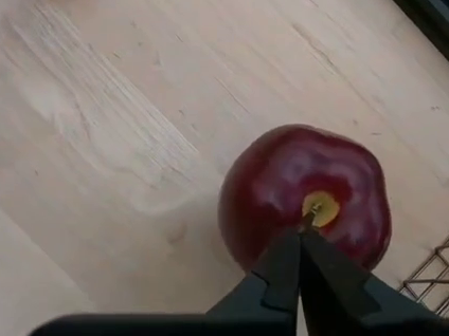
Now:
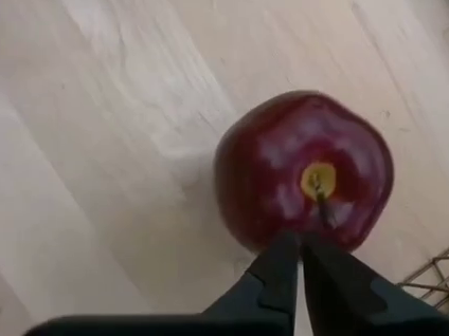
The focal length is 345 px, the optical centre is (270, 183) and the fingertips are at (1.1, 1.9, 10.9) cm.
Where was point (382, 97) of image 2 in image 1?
[347, 107]
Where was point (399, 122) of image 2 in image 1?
[370, 127]
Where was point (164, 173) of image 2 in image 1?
[150, 232]
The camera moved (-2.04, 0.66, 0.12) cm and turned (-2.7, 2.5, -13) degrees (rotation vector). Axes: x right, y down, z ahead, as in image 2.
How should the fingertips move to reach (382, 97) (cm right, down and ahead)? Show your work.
In image 1: (347, 107)
Lens distortion: small
Corrected for the turn = (347, 107) rotated by (2.7, -2.5, 13) degrees = (349, 108)
Parallax in x = 349 - 382 = -33 px
Pixels from centre = 349 - 270 = 79 px
Depth = (focal length * move right - pixels from centre * move ahead) / parallax = (345 * (-2.04) - 79 * 0.12) / (-33) = (-703.8 - 9.48) / (-33) = -713.28 / (-33) = 21.6 cm
Right of the camera = (x - centre x) * depth / focal length = (382 - 270) * 21.6 / 345 = 7.0 cm
Down from the camera = (y - centre y) * depth / focal length = (97 - 183) * 21.6 / 345 = -5.4 cm
Offset = (right, down, depth) - fingertips = (7.0, -5.4, 21.6) - (1.1, 1.9, 10.9) = (5.9, -7.3, 10.7) cm
Between the fingers? no
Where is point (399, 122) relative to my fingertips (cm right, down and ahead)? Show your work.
In image 1: (370, 127)
Lens distortion: small
Corrected for the turn = (370, 127) rotated by (2.7, -2.5, 13) degrees = (366, 133)
Parallax in x = 366 - 399 = -33 px
Pixels from centre = 366 - 270 = 96 px
Depth = (focal length * move right - pixels from centre * move ahead) / parallax = (345 * (-2.04) - 96 * 0.12) / (-33) = (-703.8 - 11.52) / (-33) = -715.32 / (-33) = 21.7 cm
Right of the camera = (x - centre x) * depth / focal length = (399 - 270) * 21.7 / 345 = 8.1 cm
Down from the camera = (y - centre y) * depth / focal length = (122 - 183) * 21.7 / 345 = -3.8 cm
Offset = (right, down, depth) - fingertips = (8.1, -3.8, 21.7) - (1.1, 1.9, 10.9) = (7.0, -5.7, 10.8) cm
Between the fingers? no
